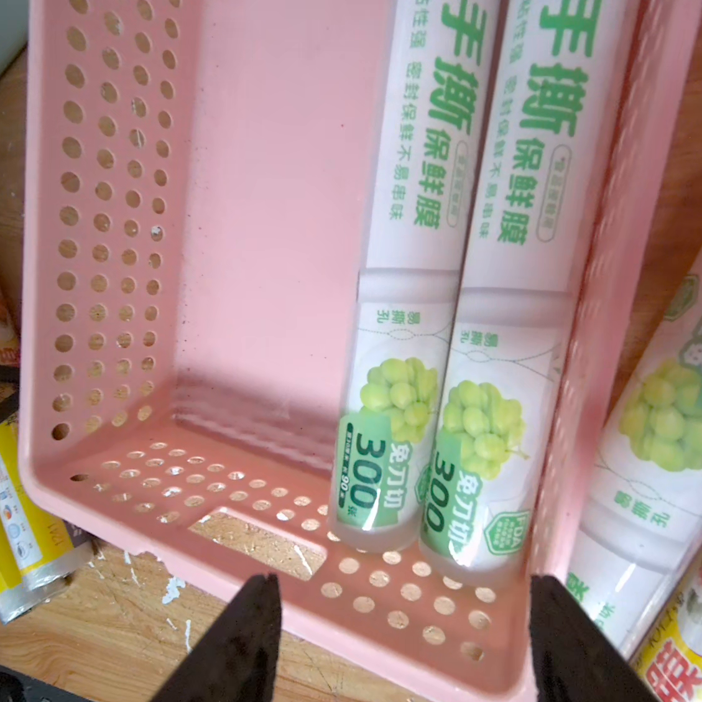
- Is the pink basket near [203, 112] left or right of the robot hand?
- Left.
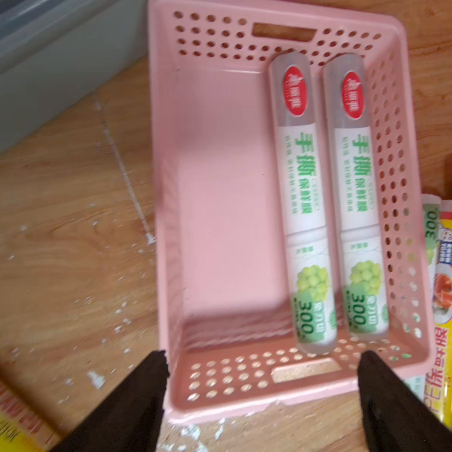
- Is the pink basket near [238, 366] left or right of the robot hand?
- Left.
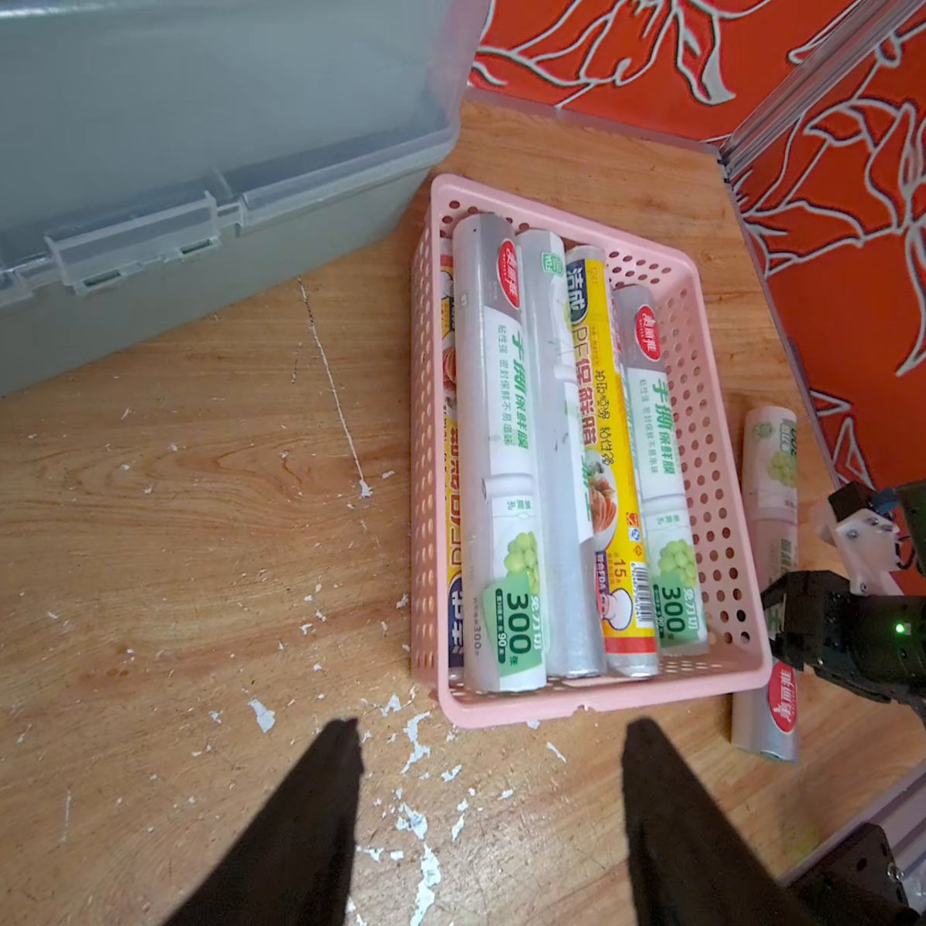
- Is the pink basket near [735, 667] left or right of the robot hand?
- Right.
